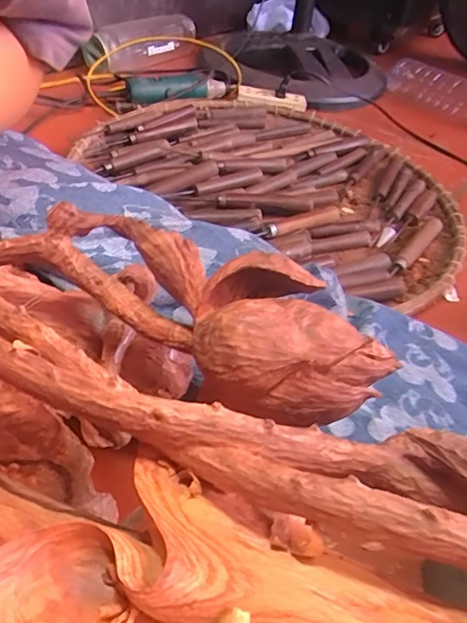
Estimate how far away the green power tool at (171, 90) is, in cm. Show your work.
Edges: (126, 92), (224, 83)
Actual size across the view: about 16.9 cm
Size in pixels = sqrt((224 - 126)^2 + (92 - 83)^2) = 98 px
Focal length: about 510 px
Distance = focal length * actual size / size in pixels = 510 * 16.9 / 98 = 87.9 cm
